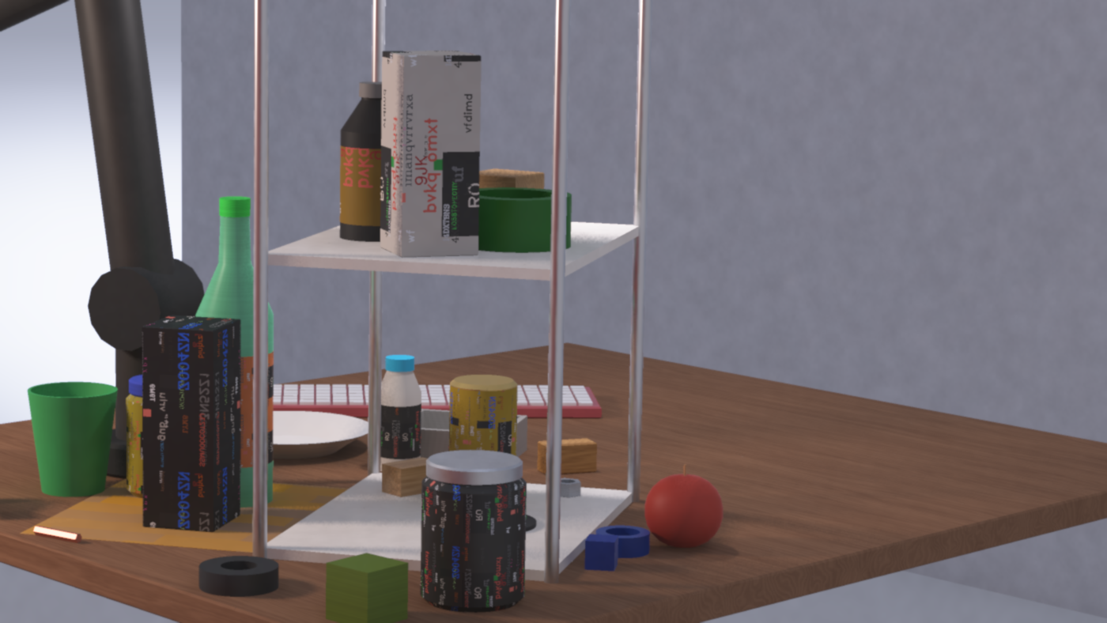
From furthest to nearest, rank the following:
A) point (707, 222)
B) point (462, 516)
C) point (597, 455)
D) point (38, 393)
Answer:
point (707, 222), point (597, 455), point (38, 393), point (462, 516)

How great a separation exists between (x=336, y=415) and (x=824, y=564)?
722mm

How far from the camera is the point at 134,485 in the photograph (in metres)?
2.683

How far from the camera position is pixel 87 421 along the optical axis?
2670 mm

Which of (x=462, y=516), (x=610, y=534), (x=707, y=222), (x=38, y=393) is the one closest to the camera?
(x=462, y=516)

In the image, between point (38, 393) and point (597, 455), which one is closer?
point (38, 393)

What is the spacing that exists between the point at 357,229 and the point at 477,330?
15.439ft

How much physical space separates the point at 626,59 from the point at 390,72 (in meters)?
4.351

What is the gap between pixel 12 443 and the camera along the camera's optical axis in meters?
2.940

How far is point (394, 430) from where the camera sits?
2.820m

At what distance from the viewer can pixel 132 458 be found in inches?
105.54

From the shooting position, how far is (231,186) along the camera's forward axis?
7.894 m

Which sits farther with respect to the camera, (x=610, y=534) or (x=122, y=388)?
(x=122, y=388)

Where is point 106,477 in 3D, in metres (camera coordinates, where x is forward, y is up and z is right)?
(2.718, -0.166, -0.449)

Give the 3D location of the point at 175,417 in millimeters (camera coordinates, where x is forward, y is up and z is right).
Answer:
(2542, -99, -355)

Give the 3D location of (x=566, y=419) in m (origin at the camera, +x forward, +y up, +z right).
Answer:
(3.134, -0.125, 0.015)

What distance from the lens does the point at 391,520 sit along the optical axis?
2.573 meters

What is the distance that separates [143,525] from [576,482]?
43.2cm

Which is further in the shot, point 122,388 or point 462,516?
point 122,388

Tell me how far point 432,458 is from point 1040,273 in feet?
12.536

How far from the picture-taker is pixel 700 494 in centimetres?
250.2

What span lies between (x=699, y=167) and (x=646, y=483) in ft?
12.635

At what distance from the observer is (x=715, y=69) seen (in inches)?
257.57
